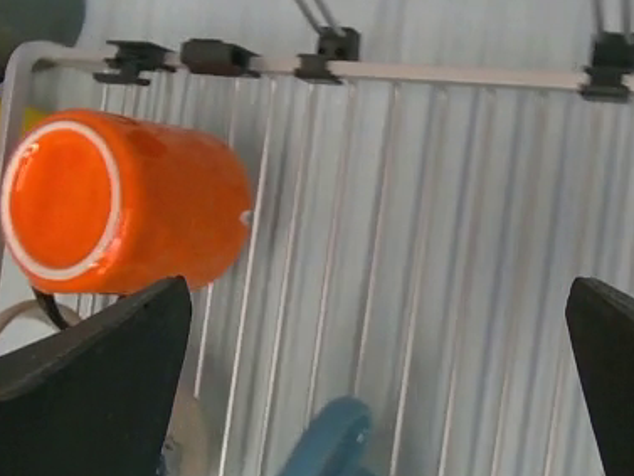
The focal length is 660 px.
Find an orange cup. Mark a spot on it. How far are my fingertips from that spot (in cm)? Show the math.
Where the fingertips would meet: pixel (377, 290), depth ≈ 14.9 cm
Orange cup: pixel (118, 204), depth ≈ 27.2 cm
Ahead = object depth − fingertip depth = 27.2 − 14.9 = 12.3 cm
Right of the fingertips ≈ -10.8 cm
Down from the fingertips ≈ -2.2 cm
Straight-line distance = √(ahead² + right² + down²) = √(12.3² + (-10.8)² + (-2.2)²) = 16.5 cm
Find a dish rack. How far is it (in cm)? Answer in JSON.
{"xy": [436, 202], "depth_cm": 34.8}
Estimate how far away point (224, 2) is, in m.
0.412
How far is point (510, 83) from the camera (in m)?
0.273
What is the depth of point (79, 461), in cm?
9.6
